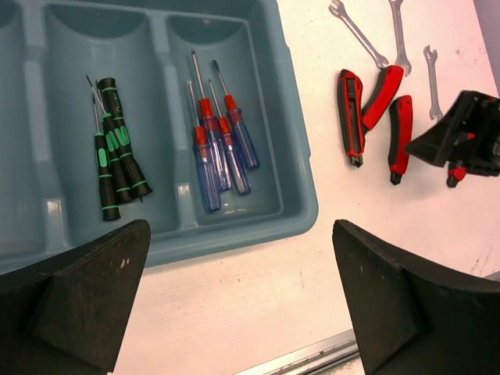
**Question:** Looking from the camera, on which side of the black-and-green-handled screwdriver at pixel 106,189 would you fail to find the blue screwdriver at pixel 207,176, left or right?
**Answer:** left

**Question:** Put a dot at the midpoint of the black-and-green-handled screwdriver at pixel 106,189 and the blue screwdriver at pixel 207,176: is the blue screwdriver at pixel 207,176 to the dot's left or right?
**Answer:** right

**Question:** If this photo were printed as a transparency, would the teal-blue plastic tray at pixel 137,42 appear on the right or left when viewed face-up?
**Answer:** left

